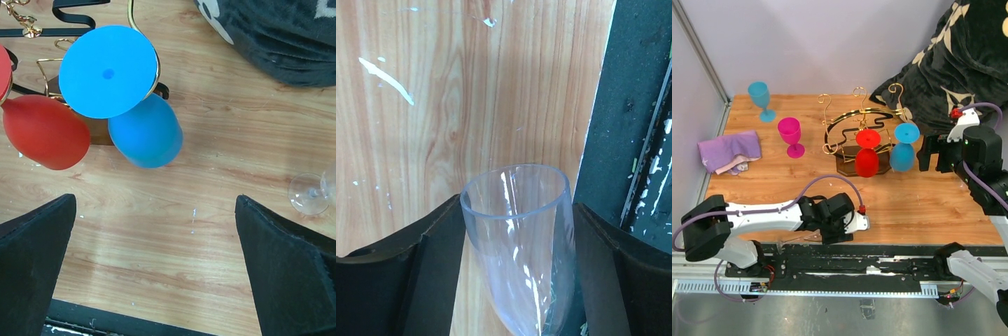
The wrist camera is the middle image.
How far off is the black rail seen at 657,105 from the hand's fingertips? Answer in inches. ~3.7 inches
